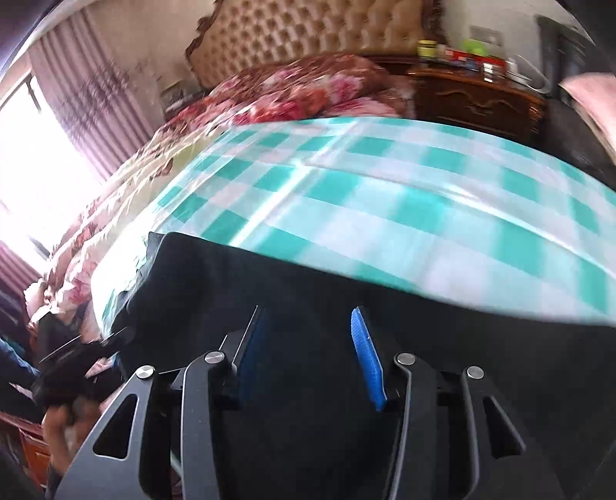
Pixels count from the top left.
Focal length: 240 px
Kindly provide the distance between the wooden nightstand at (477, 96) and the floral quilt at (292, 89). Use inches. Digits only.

27.9

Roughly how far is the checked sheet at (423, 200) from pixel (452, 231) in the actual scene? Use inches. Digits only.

2.0

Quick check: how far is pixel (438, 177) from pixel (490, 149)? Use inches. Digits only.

5.2

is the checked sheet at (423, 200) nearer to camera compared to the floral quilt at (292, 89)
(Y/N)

Y

